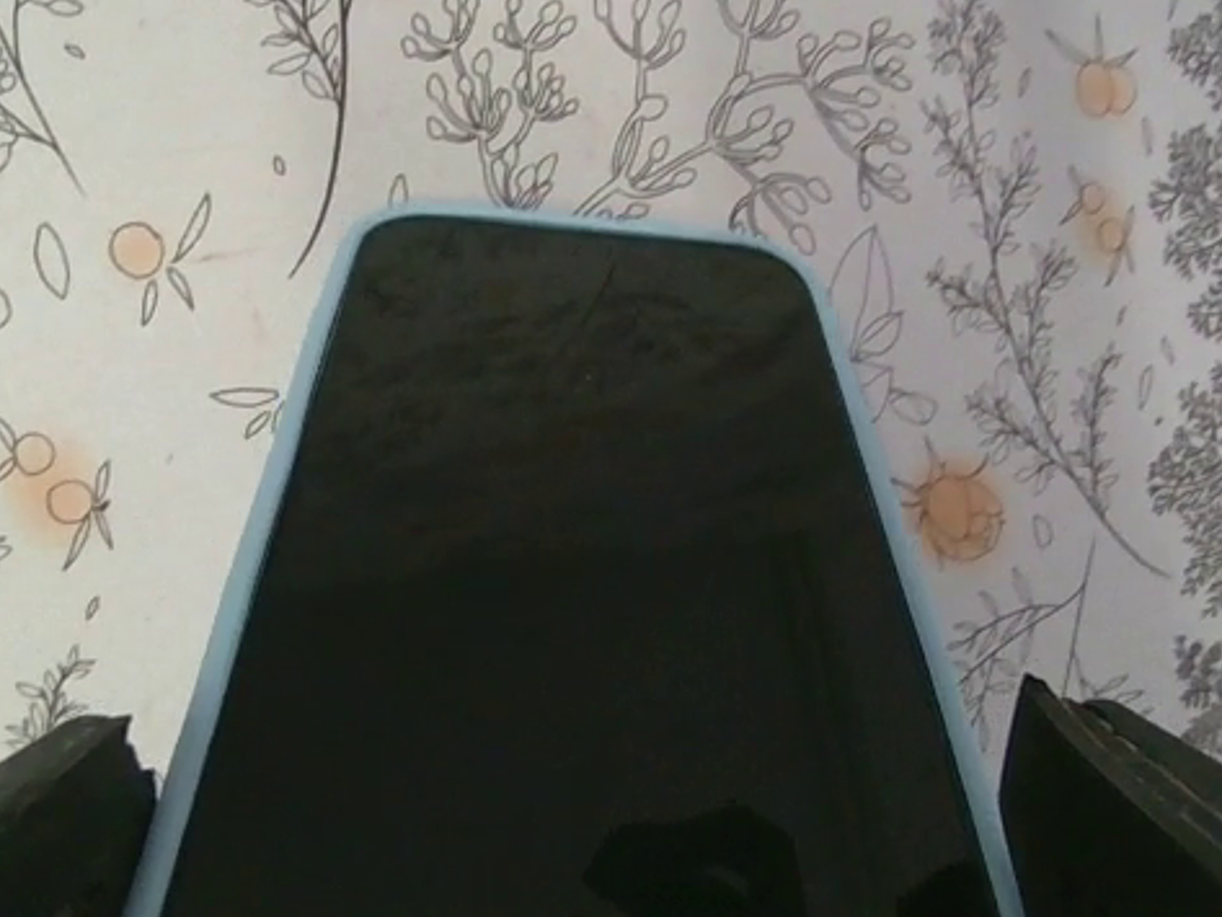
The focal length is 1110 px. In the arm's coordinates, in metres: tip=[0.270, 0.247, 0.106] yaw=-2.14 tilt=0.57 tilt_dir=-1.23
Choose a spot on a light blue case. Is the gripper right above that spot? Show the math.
Light blue case: pixel (574, 603)
Spot straight below the gripper: (571, 749)
Gap right in the picture: about 0.006 m
Gap up in the picture: about 0.011 m
Picture right, in the arm's axes = (cos(yaw), sin(yaw)) = (cos(-2.14), sin(-2.14)) = (-0.539, -0.842)
Picture up, in the arm's axes = (-sin(yaw), cos(yaw)) = (0.842, -0.539)
Move = gap right * picture right + gap up * picture up = 0.006 * (-0.539, -0.842) + 0.011 * (0.842, -0.539) = (0.006, -0.011) m
Target = tip + move = (0.270, 0.247) + (0.006, -0.011) = (0.276, 0.236) m
Distance to move = sqrt(0.006^2 + (-0.011)^2) = 0.013 m
Lined up (within 0.02 m)? 0.013 < 0.02, so yes
